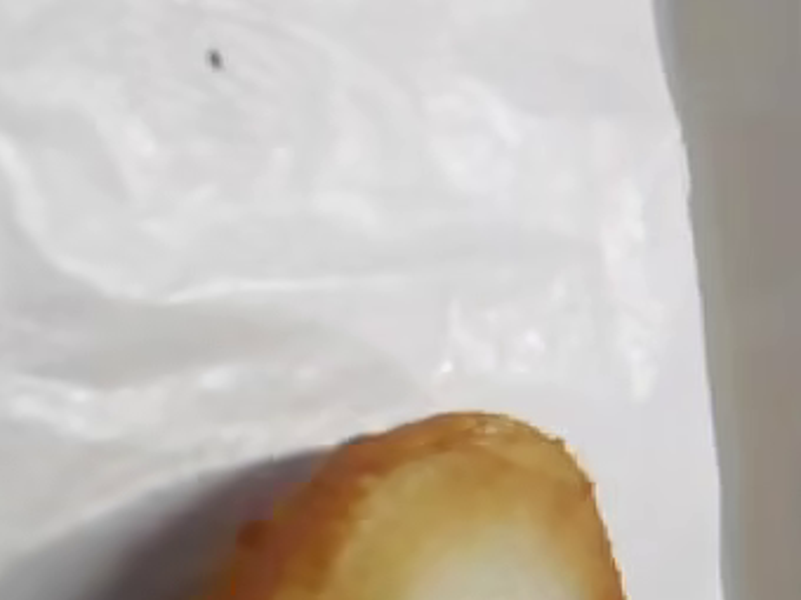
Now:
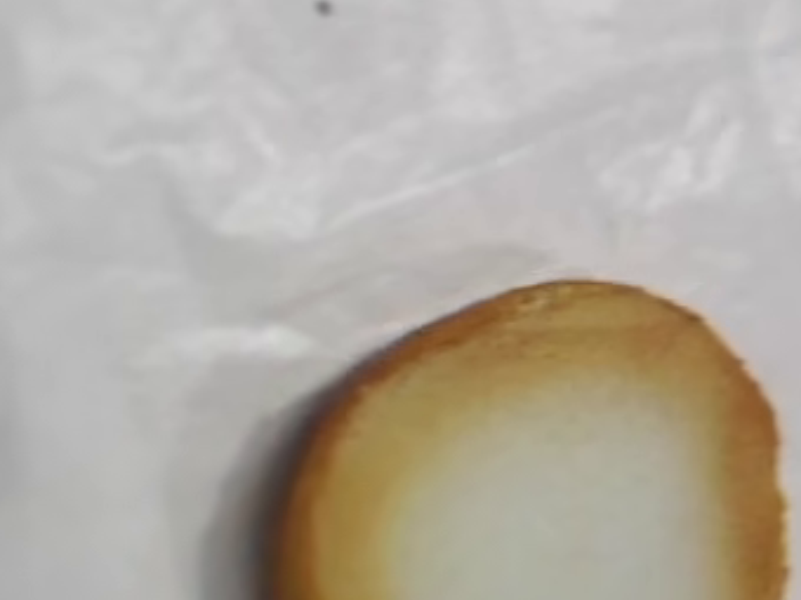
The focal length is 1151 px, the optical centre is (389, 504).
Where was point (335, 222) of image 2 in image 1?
[193, 292]
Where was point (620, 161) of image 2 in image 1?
[485, 316]
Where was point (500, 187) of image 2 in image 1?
[370, 306]
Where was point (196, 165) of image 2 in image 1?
[43, 179]
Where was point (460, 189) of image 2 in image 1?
[330, 296]
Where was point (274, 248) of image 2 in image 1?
[119, 301]
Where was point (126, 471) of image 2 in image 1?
out of view
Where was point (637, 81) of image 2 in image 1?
[505, 242]
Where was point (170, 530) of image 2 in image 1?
out of view
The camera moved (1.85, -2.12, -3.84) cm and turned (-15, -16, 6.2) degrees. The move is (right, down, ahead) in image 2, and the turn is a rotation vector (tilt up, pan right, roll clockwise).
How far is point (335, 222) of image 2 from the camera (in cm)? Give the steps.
Same point in image 1: (193, 292)
Lens distortion: small
Corrected for the turn = (193, 292) rotated by (15, 16, -6.2) degrees = (474, -33)
Shift in y = -33 - 222 = -255 px
Pixels from centre = -33 - 504 = -537 px
Depth = (focal length × move down - pixels from centre × move ahead) / shift = (1151 × (-2.12) - (-537) × (-3.84)) / (-255) = (-2440.12 - 2062.08) / (-255) = -4502.2 / (-255) = 17.7 cm
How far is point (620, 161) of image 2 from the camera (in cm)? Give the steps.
Same point in image 1: (485, 316)
Lens distortion: small
Corrected for the turn = (485, 316) rotated by (15, 16, -6.2) degrees = (808, -72)
Shift in y = -72 - 161 = -233 px
Pixels from centre = -72 - 504 = -576 px
Depth = (focal length × move down - pixels from centre × move ahead) / shift = (1151 × (-2.12) - (-576) × (-3.84)) / (-233) = (-2440.12 - 2211.84) / (-233) = -4651.96 / (-233) = 20.0 cm
